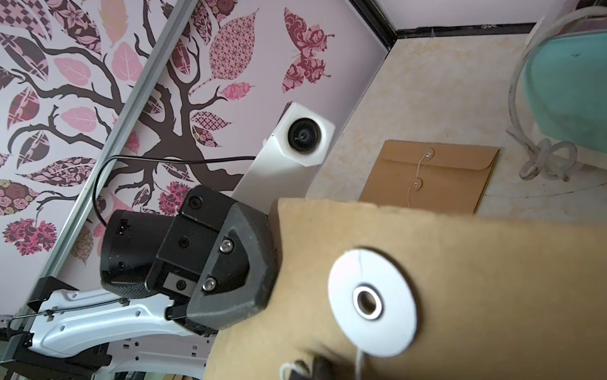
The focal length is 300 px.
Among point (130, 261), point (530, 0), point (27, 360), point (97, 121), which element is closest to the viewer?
point (130, 261)

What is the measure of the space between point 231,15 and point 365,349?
2.425 feet

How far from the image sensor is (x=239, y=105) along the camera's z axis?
74.6cm

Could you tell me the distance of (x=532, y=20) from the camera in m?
0.55

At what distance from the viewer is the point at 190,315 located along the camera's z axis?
6.25 inches

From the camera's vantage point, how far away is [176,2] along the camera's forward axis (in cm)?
61.4

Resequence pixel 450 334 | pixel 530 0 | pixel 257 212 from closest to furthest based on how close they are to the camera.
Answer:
pixel 450 334 → pixel 257 212 → pixel 530 0

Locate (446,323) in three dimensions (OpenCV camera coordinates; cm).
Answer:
(3.1, 2.7, 6.5)

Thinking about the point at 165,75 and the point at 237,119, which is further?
the point at 237,119

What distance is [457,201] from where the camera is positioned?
495 mm

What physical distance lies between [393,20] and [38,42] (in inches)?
30.42

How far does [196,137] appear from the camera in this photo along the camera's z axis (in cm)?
72.6

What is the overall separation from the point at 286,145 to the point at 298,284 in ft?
0.35

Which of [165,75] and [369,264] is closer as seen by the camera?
[369,264]

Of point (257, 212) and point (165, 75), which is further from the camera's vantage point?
point (165, 75)

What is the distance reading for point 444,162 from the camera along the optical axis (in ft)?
1.78

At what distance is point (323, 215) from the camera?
95mm

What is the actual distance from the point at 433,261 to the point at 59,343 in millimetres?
413

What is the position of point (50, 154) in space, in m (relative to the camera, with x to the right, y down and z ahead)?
(-0.501, -0.064, 0.614)

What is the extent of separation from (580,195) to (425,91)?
35.5 centimetres

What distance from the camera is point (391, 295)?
71 millimetres

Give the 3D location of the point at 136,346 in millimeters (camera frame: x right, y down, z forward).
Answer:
(-239, 209, 431)

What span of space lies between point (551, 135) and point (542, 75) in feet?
0.35
